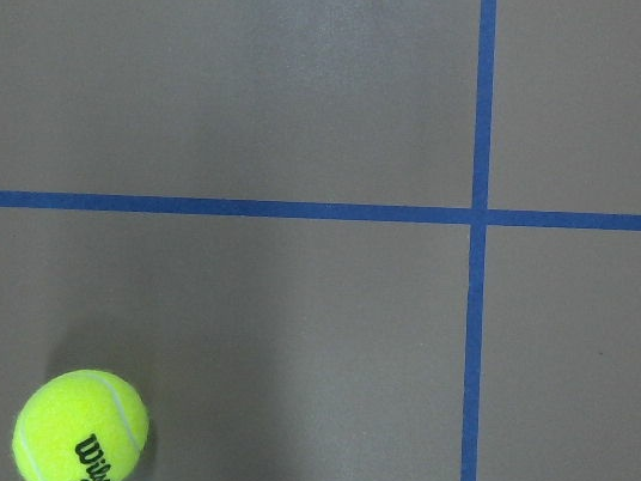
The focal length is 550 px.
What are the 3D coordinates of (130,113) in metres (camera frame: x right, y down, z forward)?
(-0.118, -0.080, 0.349)

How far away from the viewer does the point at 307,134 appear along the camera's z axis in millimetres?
348

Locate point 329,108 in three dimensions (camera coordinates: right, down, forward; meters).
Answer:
(0.006, -0.083, 0.348)

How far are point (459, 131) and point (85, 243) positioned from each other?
9.67 inches

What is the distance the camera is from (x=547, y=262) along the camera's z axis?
13.67 inches

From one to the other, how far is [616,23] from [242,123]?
0.246m

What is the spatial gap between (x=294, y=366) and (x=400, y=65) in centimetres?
20.2

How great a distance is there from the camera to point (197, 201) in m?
0.349

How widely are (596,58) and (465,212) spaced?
0.129m

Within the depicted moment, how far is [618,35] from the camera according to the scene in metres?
0.346

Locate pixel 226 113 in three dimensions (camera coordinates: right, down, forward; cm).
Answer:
(-5.9, -8.0, 34.9)

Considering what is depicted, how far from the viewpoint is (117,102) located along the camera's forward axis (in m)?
0.349

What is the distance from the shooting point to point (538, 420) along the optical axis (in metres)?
0.347

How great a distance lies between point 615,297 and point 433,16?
213 millimetres

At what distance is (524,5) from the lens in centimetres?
34.7

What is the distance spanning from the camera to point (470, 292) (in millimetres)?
348

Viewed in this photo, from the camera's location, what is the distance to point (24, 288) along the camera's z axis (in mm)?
350

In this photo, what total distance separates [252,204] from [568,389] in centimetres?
23.3
